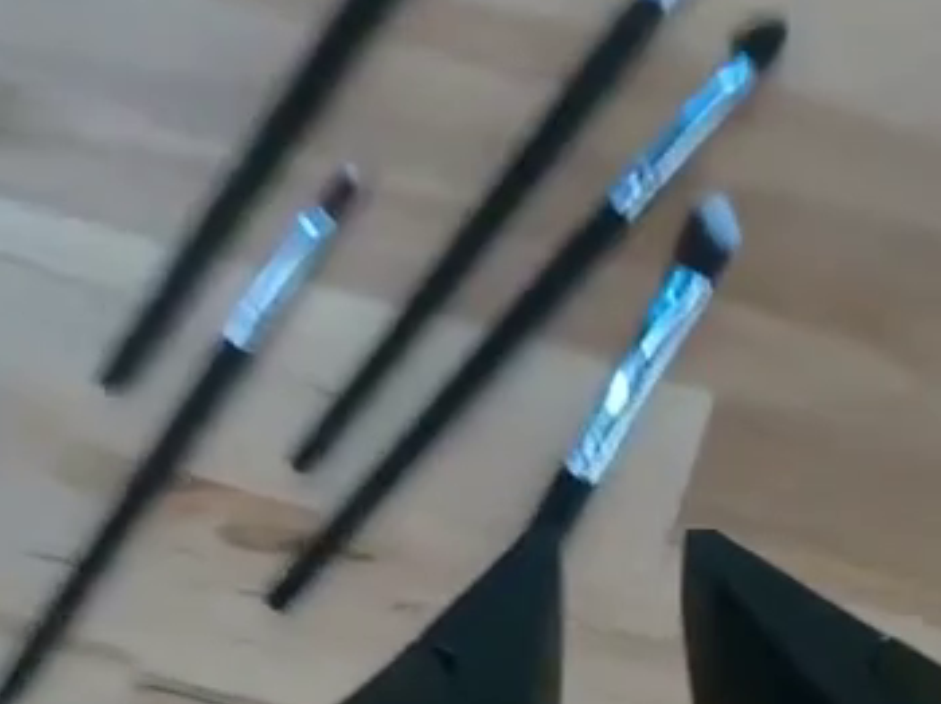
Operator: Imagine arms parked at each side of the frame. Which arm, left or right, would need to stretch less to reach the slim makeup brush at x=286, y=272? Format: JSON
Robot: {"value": "left"}
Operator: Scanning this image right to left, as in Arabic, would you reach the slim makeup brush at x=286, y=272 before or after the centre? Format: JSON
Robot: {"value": "after"}
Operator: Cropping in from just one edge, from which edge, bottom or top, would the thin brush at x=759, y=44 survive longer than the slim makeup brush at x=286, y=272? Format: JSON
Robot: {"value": "bottom"}
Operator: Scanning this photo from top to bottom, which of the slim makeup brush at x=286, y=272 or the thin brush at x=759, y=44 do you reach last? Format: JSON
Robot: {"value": "the slim makeup brush"}
